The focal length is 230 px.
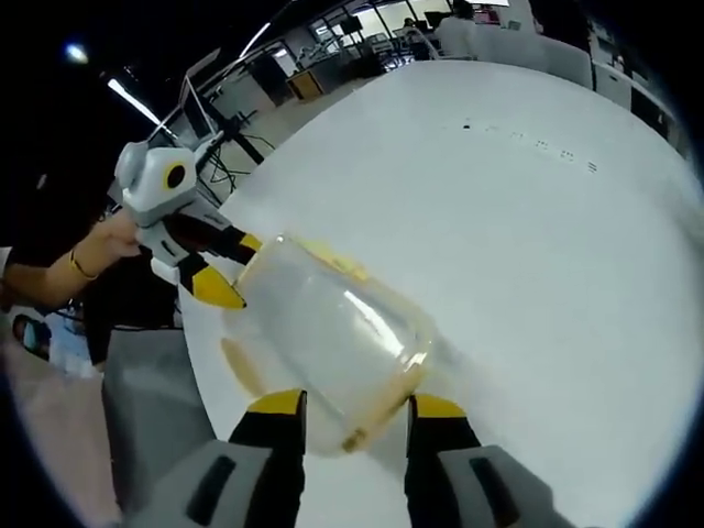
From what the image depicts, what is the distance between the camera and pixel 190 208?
0.658 feet

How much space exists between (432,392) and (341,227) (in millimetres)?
215

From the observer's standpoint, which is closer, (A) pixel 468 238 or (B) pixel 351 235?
(A) pixel 468 238

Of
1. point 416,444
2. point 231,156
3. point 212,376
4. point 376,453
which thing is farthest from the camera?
point 231,156

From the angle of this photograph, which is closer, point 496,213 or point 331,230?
point 496,213

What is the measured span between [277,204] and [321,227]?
0.487 feet

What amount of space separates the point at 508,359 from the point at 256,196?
20.58 inches

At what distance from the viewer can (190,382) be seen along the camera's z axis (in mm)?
315

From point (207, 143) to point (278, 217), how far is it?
0.50 m

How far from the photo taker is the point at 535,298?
153 mm

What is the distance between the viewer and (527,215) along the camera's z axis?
184mm

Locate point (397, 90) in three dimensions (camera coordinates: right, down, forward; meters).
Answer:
(0.119, -0.531, 0.467)

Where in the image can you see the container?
(330, 330)

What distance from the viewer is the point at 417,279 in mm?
211

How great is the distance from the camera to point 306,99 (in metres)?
3.64

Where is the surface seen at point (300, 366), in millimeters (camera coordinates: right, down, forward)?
(-49, 76, 199)

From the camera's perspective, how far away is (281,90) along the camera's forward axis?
3902 millimetres

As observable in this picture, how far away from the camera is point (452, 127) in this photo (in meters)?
0.30
